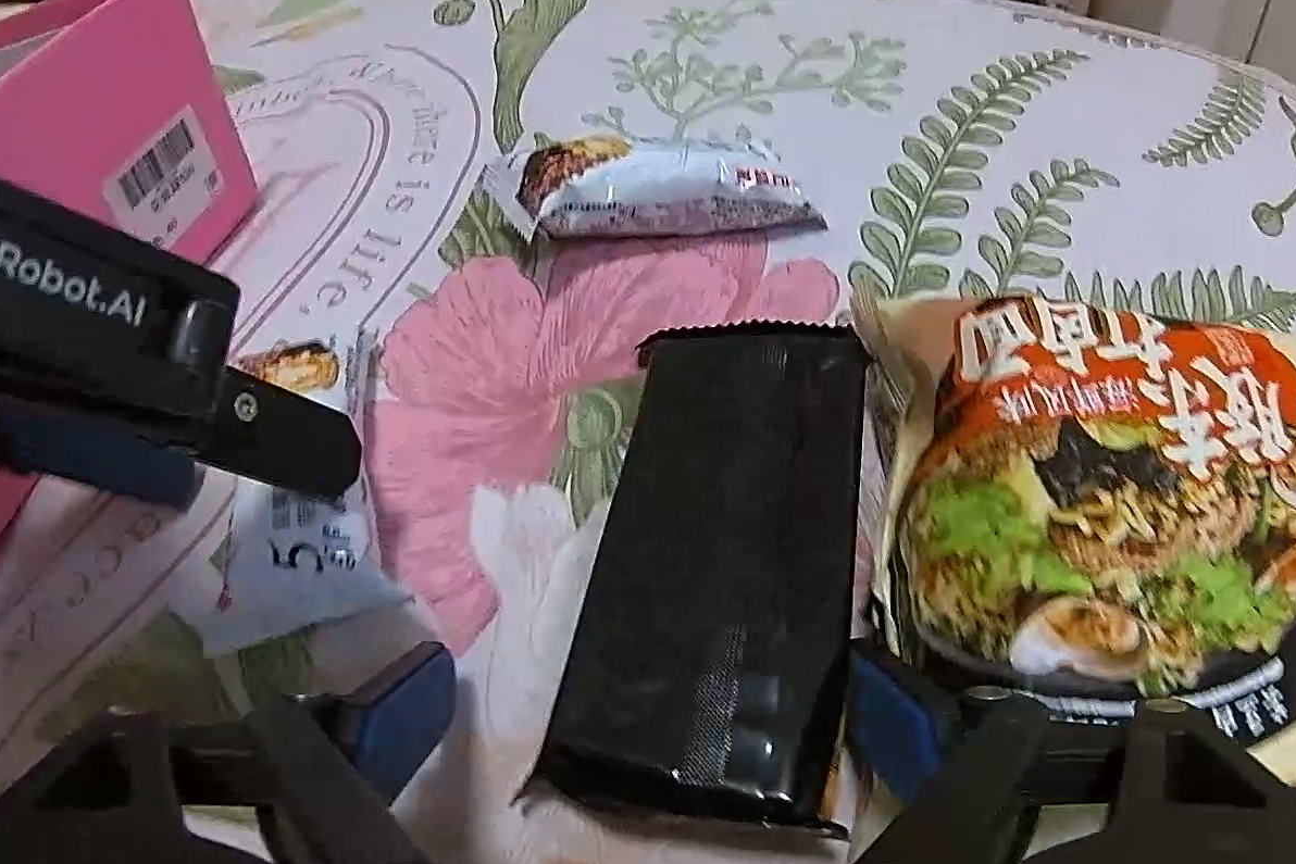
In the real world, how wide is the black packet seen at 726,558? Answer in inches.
1.8 in
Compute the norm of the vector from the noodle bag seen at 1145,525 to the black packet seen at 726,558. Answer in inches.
3.2 in
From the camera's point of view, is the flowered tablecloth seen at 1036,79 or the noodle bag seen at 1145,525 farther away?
The flowered tablecloth
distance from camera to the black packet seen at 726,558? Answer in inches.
5.8 in
